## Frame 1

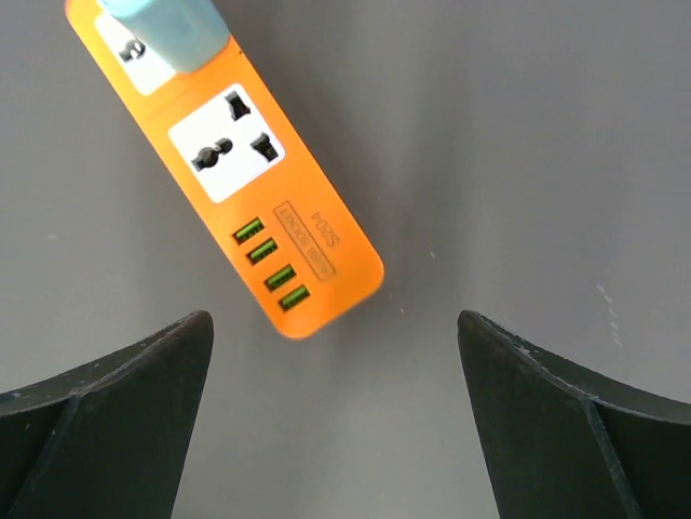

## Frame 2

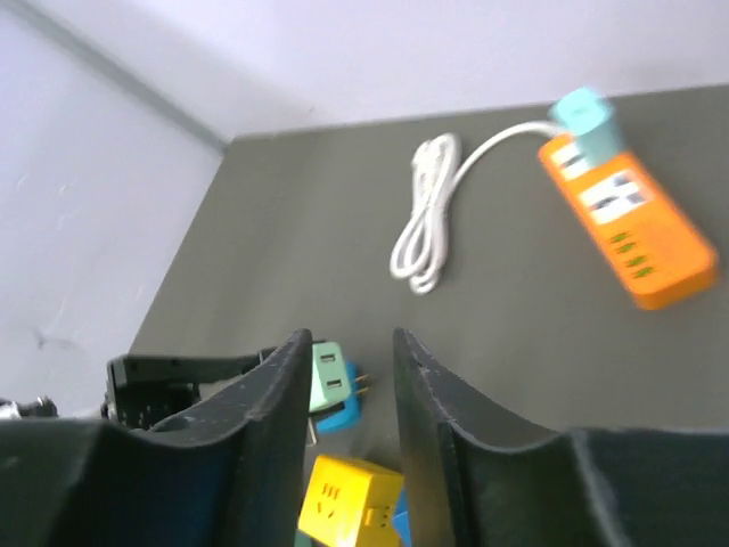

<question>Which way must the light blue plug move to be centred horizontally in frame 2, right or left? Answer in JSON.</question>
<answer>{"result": "left"}</answer>
